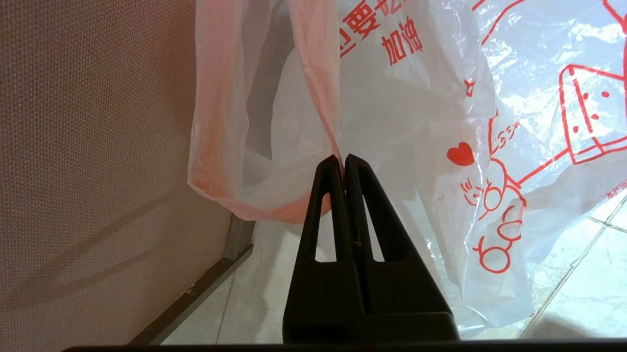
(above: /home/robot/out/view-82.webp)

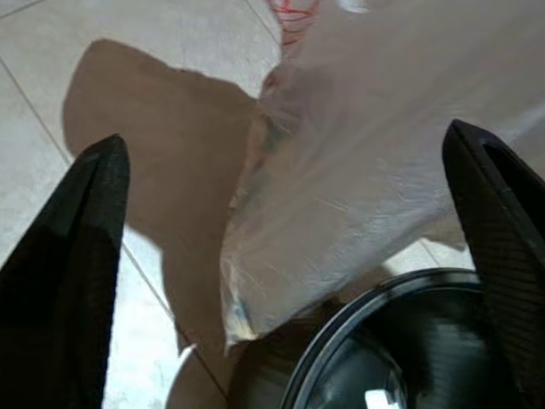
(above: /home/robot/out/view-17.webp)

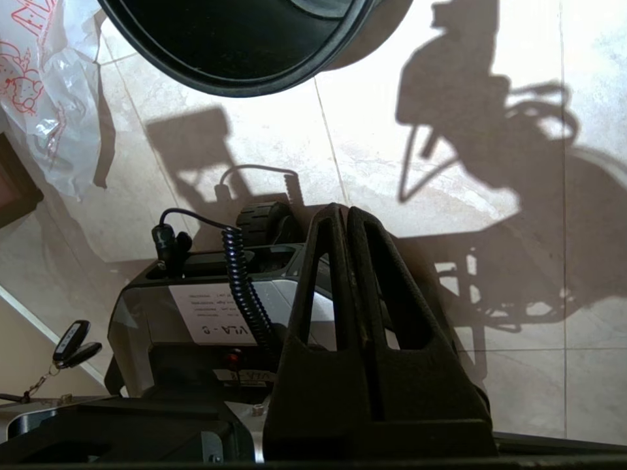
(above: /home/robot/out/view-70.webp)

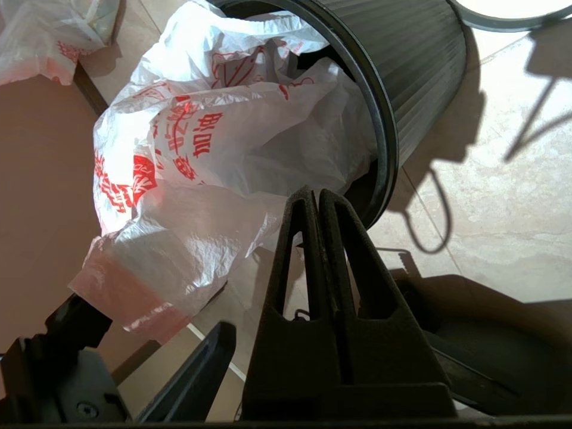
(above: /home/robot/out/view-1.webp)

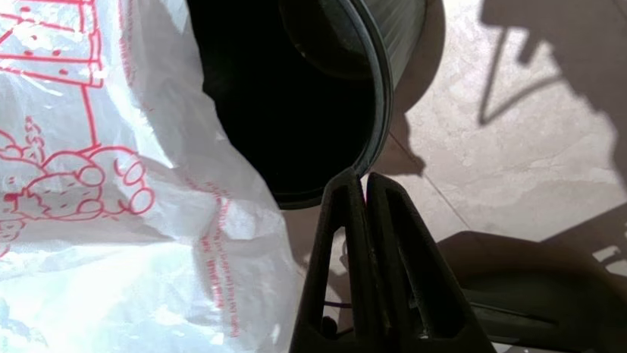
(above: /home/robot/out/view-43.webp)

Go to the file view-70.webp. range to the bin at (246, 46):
419 millimeters
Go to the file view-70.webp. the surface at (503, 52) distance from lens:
512 millimeters
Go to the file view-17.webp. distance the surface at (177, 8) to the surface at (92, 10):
104 millimeters
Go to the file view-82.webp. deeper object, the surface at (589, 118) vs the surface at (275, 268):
the surface at (275, 268)
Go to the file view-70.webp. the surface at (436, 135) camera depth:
581 millimeters
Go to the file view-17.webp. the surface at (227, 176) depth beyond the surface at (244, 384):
98 millimeters
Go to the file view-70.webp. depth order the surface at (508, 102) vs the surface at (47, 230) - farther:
the surface at (47, 230)
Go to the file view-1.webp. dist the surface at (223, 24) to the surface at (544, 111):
398 millimeters
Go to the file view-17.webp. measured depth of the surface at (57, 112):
620 millimeters
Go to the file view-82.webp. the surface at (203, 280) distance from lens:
300 millimeters
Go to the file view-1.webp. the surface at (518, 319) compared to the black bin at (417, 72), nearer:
the black bin at (417, 72)
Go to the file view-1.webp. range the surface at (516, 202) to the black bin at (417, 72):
302 millimeters
